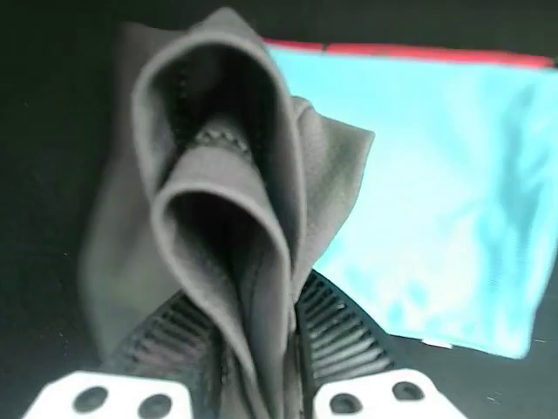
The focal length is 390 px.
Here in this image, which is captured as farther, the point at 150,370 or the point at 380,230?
the point at 380,230

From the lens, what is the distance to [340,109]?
21.5 centimetres

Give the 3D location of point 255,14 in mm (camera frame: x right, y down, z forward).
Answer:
(-11, -107, 224)

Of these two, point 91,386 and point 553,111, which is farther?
point 553,111

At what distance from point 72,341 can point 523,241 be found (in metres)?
0.269

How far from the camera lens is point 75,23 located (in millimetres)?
219

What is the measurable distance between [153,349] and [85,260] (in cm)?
16.7

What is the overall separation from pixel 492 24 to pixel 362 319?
218 millimetres

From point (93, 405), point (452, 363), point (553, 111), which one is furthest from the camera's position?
point (452, 363)

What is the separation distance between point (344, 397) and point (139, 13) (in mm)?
221

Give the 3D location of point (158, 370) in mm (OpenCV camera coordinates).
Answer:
(-25, 36, 85)

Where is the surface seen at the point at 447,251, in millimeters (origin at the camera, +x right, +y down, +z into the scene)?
(98, 27, 226)

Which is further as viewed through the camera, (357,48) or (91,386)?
(357,48)

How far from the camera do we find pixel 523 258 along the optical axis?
0.223 m

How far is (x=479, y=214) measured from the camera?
224mm

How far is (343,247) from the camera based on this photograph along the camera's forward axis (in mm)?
223

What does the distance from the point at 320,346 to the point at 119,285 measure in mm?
178

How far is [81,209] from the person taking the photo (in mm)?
231

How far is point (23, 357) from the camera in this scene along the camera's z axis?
0.239 metres

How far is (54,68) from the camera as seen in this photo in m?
0.221

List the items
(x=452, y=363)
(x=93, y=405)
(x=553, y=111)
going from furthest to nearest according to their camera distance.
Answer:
1. (x=452, y=363)
2. (x=553, y=111)
3. (x=93, y=405)

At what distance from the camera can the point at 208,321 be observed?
10.0 cm

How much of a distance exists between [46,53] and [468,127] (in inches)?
9.27
